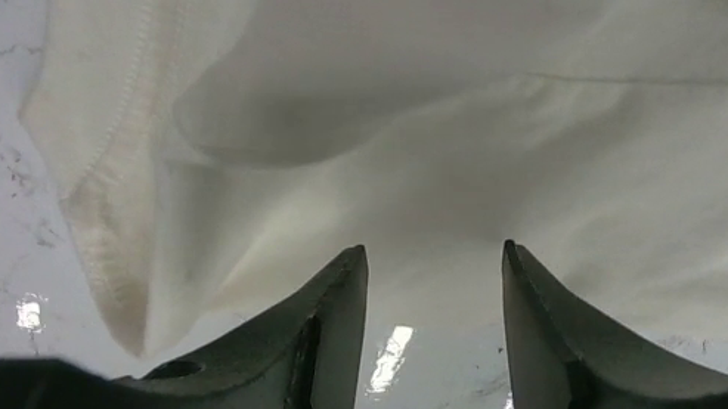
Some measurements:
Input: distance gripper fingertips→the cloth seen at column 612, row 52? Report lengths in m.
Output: 0.072 m
